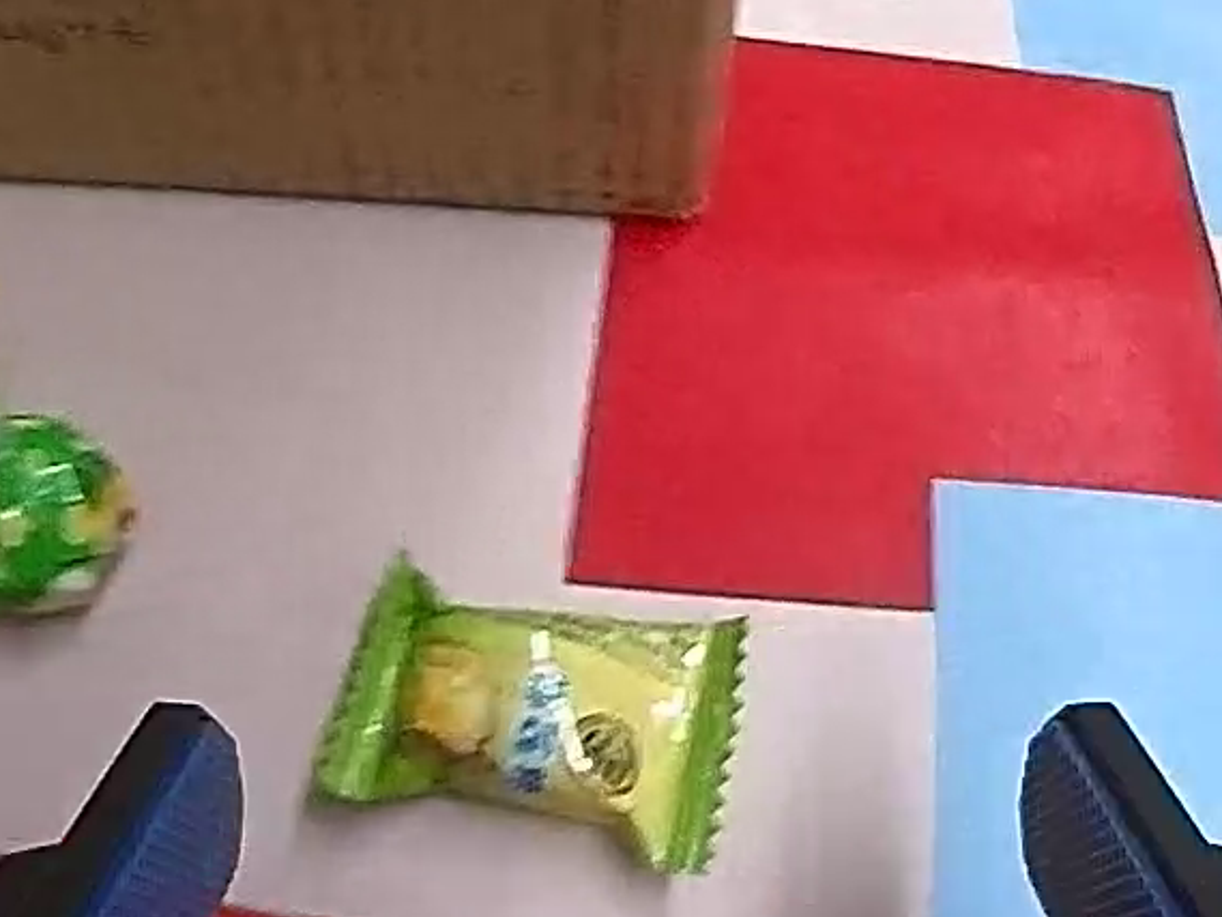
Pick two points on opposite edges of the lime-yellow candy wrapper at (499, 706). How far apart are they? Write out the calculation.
Physical size ≈ 4.5 cm
Endpoints: (344, 677), (728, 749)
Size in the image = √((728 - 344)² + (749 - 677)²) = 391 px
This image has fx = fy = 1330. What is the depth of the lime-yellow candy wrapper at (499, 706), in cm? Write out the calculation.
Distance from the camera = focal length × physical size / size in the image = 1330 × 4.5 / 391 = 15.3 cm
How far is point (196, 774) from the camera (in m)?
0.106
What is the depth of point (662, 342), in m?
0.187
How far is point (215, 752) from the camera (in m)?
0.111
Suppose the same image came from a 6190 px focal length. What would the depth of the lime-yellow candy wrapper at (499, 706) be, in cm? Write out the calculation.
Distance from the camera = focal length × physical size / size in the image = 6190 × 4.5 / 391 = 71.2 cm
